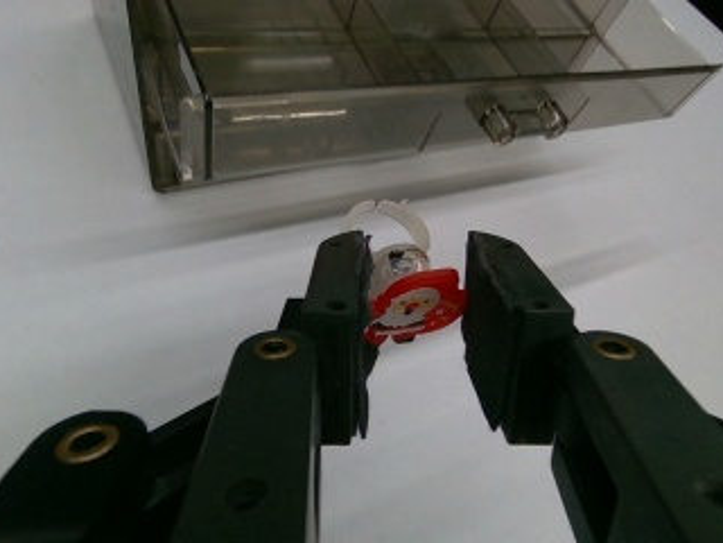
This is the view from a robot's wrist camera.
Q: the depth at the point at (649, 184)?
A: I'd say 0.315 metres.
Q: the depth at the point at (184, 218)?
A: I'd say 0.212 metres.
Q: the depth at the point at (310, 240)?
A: I'd say 0.222 metres.
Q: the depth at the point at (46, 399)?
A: I'd say 0.162 metres.
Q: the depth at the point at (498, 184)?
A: I'd say 0.276 metres.
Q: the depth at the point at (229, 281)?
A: I'd say 0.202 metres.
